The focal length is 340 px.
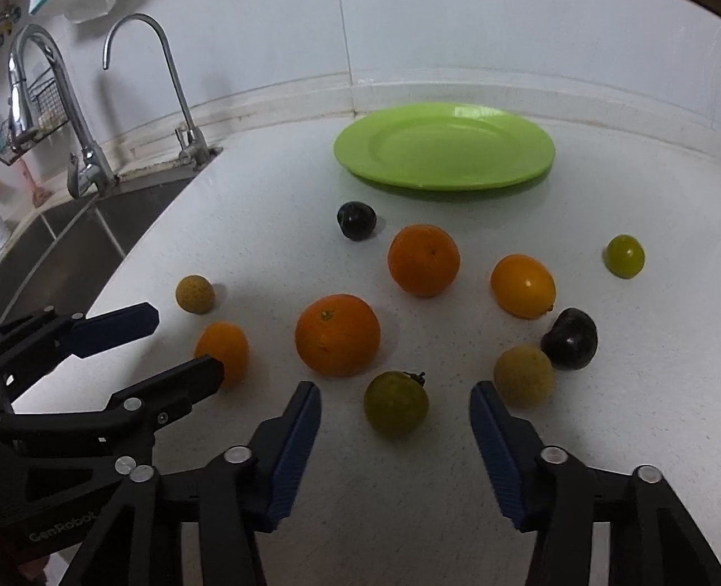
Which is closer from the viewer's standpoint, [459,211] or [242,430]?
[242,430]

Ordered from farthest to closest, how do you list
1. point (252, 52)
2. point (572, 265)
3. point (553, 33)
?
point (252, 52) → point (553, 33) → point (572, 265)

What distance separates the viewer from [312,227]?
26.2cm

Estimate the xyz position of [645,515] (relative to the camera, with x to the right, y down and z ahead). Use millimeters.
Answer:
(58, 47, 41)

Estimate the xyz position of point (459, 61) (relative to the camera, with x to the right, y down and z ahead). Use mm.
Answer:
(122, -305, 365)

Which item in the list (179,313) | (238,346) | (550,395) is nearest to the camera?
(550,395)

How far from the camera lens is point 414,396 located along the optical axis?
13.4 cm

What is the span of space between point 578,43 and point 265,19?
0.425 m

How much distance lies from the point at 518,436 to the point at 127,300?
0.971 ft

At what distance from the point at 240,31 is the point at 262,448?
0.534 metres

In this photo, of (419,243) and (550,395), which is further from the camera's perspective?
(419,243)

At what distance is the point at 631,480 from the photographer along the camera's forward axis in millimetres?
54

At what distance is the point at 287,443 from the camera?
3.31 inches

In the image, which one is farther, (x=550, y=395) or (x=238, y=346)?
(x=238, y=346)

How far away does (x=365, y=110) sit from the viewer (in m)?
0.434

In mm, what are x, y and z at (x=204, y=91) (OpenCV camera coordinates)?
(-264, -327, 455)

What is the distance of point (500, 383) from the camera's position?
140 millimetres

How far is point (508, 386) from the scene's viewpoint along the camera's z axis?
13.6 cm

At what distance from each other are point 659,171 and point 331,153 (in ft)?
1.269

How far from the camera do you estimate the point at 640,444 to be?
0.370 ft

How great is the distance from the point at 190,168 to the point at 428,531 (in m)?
0.533

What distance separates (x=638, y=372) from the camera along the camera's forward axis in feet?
0.450

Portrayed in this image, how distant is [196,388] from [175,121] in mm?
567
